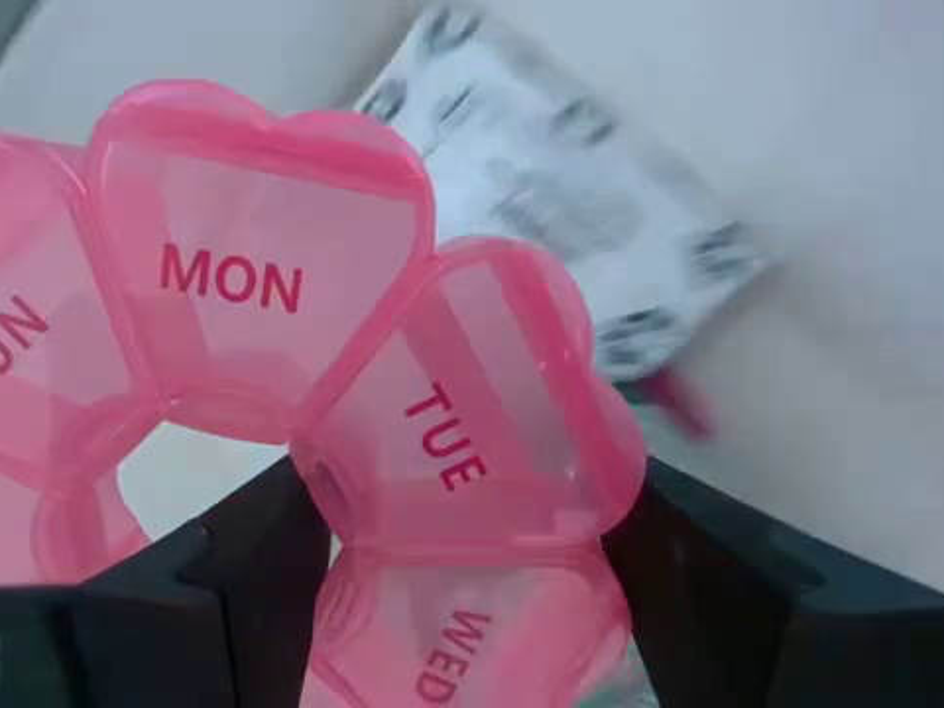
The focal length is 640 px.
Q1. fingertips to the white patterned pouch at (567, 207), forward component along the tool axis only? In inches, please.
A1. 6.7 in or so.

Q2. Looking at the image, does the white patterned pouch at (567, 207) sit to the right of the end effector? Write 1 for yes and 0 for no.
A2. 1

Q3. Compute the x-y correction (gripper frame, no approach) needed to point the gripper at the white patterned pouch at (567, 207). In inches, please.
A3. It's 2.1 in to the right and 1.0 in up in the gripper's frame.

